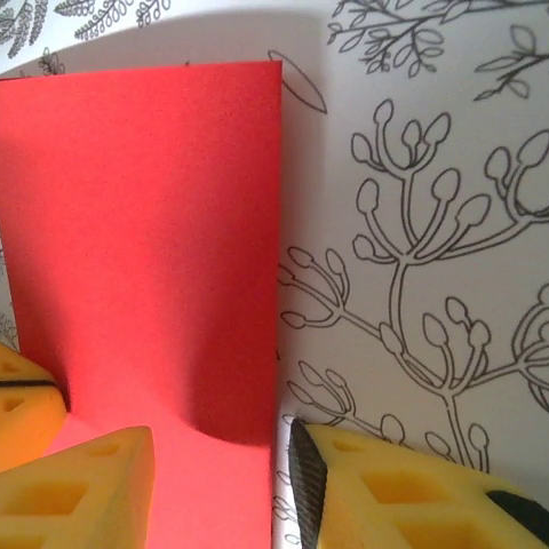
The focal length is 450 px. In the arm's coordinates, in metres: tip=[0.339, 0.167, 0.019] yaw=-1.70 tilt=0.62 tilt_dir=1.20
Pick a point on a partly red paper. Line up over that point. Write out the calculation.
Partly red paper: at (134, 177)
Spot straight below the gripper: (242, 428)
Offset right in the image ≈ -0.024 m
Offset up in the image ≈ 0.054 m
Image right, in the arm's axes = (cos(yaw), sin(yaw)) = (cos(-1.70), sin(-1.70)) = (-0.129, -0.992)
Image up, in the arm's axes = (-sin(yaw), cos(yaw)) = (0.992, -0.129)
Move = offset right * image right + offset up * image up = -0.024 * (-0.129, -0.992) + 0.054 * (0.992, -0.129) = (0.057, 0.017) m
Target = tip + move = (0.339, 0.167) + (0.057, 0.017) = (0.396, 0.184) m
Distance to move = sqrt(0.057^2 + 0.017^2) = 0.059 m
Lined up before moving (within 0.02 m)? 0.059 >= 0.02, so no
